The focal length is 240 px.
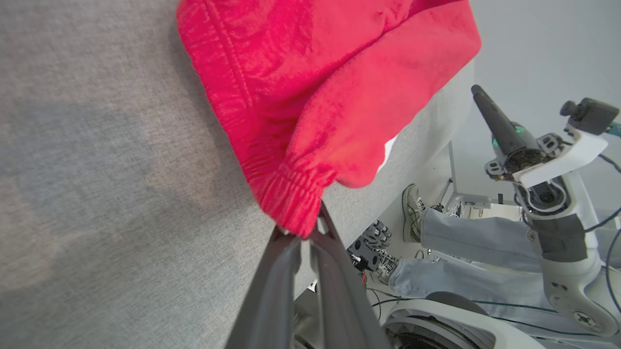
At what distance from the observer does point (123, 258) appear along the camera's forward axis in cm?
11.1

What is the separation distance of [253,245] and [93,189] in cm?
9.9

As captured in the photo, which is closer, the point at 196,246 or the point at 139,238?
the point at 139,238

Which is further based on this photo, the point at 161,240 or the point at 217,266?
the point at 217,266

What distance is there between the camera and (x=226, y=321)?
16.5 centimetres

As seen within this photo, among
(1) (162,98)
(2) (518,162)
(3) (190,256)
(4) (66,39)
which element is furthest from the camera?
(2) (518,162)

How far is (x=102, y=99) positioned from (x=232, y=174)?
0.072 meters

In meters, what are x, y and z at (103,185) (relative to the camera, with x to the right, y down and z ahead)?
(-0.091, 0.000, 0.102)

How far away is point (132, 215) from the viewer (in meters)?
0.112

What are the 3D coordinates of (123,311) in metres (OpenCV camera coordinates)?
(-0.092, 0.063, 0.114)

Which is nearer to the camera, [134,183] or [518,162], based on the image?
[134,183]

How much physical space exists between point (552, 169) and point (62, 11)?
386 mm

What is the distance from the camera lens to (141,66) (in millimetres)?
107

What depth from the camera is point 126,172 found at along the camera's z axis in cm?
10.8

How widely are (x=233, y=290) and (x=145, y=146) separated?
109 mm

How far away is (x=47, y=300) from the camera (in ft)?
0.300

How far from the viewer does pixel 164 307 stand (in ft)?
0.425

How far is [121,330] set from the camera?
114mm

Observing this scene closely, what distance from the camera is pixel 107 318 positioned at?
109 millimetres

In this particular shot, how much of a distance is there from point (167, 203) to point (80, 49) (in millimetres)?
75

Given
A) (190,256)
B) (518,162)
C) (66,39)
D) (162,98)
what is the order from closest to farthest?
1. (66,39)
2. (162,98)
3. (190,256)
4. (518,162)

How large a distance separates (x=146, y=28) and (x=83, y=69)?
0.034 metres

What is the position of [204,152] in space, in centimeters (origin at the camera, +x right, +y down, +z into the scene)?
(-6.0, -1.8, 13.4)
